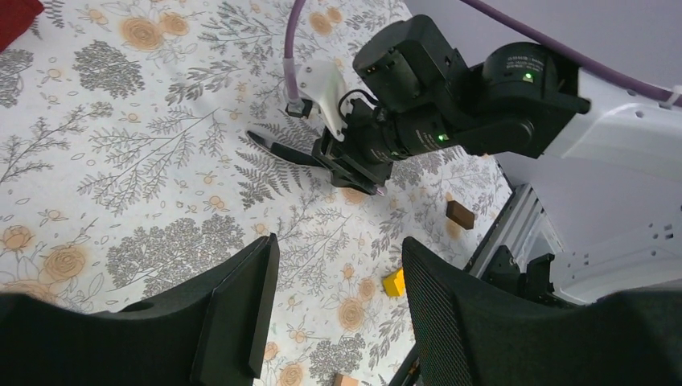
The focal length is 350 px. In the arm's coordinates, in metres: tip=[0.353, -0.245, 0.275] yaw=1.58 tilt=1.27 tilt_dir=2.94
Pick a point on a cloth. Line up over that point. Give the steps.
Cloth: pixel (143, 189)
Going straight down, the gripper lands at: (196, 282)
Offset right in the image: about -0.063 m
Offset up in the image: about 0.087 m
Image right, in the arm's axes = (cos(yaw), sin(yaw)) = (cos(1.58), sin(1.58)) = (-0.009, 1.000)
Image up, in the arm's axes = (-sin(yaw), cos(yaw)) = (-1.000, -0.009)
Move = offset right * image right + offset up * image up = -0.063 * (-0.009, 1.000) + 0.087 * (-1.000, -0.009) = (-0.086, -0.064) m
Target = tip + move = (0.353, -0.245) + (-0.086, -0.064) = (0.267, -0.309) m
Distance to move = sqrt((-0.086)^2 + (-0.064)^2) = 0.107 m
Already lined up (within 0.02 m)? 0.107 >= 0.02, so no
